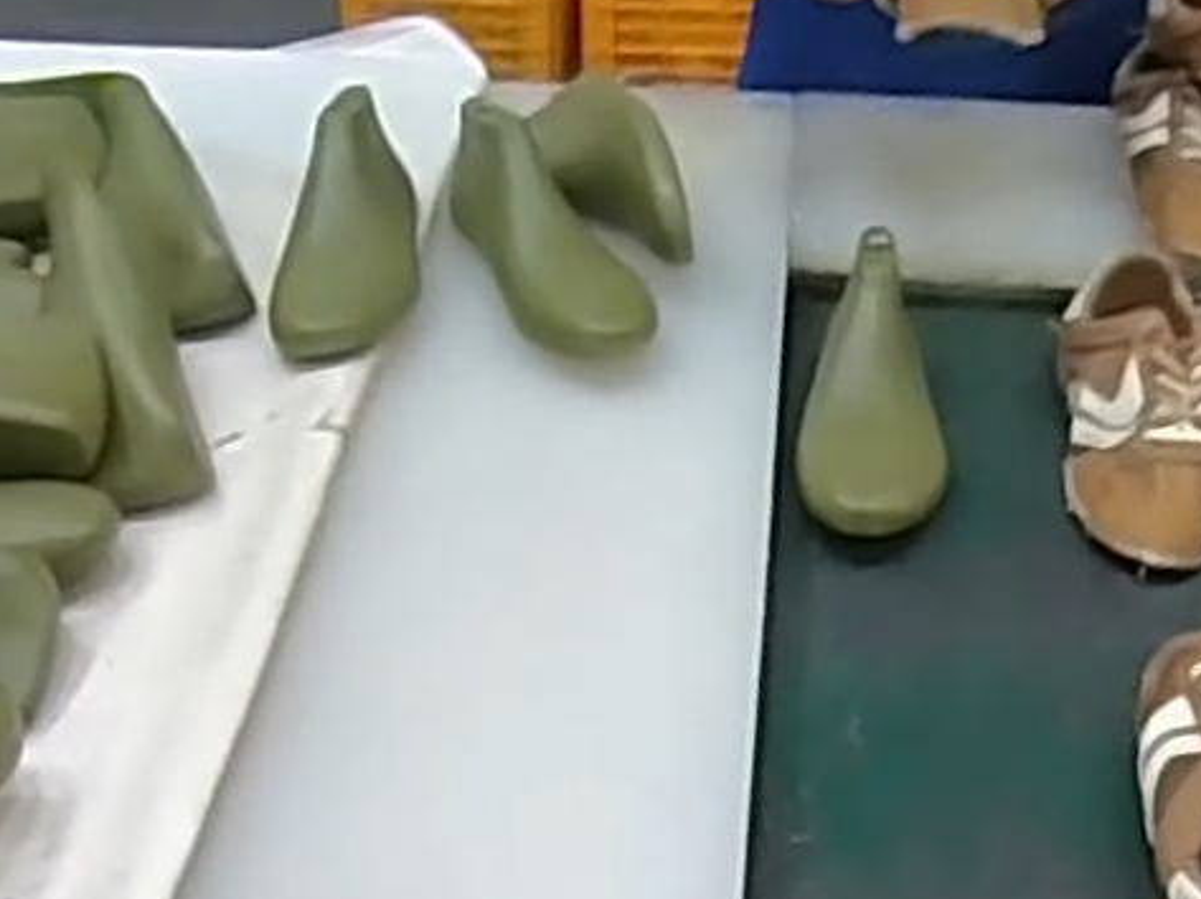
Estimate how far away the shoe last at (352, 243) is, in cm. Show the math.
Edge pixels: (367, 89), (291, 364)
Physical span ≈ 17.7 cm
Span in pixels = √((367 − 291)² + (364 − 89)²) = 285 px
Focal length ≈ 1730 px
Distance = focal length × physical span ÷ span in pixels = 1730 × 17.7 ÷ 285 = 107.4 cm
